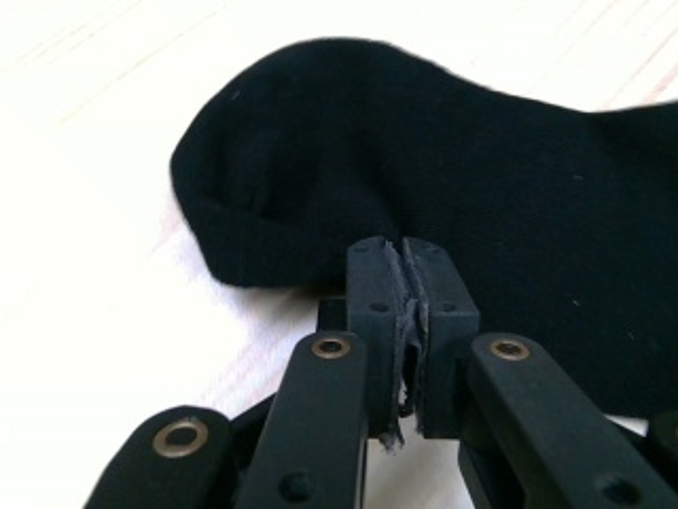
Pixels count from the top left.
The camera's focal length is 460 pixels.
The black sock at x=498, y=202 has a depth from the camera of 11.9cm.
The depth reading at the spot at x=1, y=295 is 12.5cm.
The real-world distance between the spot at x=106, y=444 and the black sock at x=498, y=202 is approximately 11.4cm.
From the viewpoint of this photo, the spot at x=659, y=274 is 10.5cm away.
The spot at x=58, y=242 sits 12.9cm from the camera.
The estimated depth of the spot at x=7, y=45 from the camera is 15.5cm.
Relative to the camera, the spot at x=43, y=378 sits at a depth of 11.6cm.
